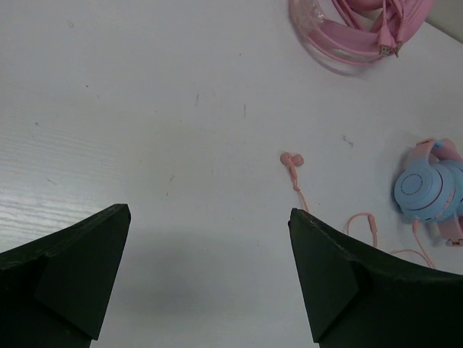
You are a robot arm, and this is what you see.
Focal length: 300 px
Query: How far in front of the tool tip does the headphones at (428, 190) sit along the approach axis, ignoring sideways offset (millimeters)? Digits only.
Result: 169
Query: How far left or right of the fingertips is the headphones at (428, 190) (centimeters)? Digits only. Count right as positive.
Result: 29.4
